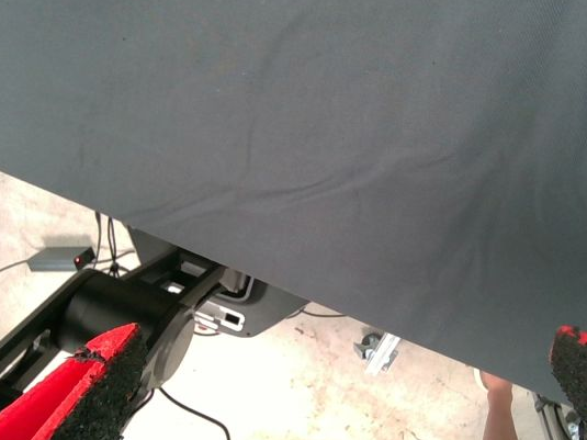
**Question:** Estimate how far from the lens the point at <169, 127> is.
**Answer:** 288 millimetres

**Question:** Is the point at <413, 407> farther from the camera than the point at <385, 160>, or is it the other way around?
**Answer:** the point at <413, 407>

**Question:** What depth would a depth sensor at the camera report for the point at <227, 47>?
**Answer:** 257 millimetres

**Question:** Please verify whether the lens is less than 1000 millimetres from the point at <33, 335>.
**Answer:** yep

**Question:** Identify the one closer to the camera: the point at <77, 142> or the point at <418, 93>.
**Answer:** the point at <418, 93>

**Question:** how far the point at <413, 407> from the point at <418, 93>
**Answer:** 1676 millimetres

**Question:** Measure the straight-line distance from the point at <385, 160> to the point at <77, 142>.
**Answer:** 218 millimetres

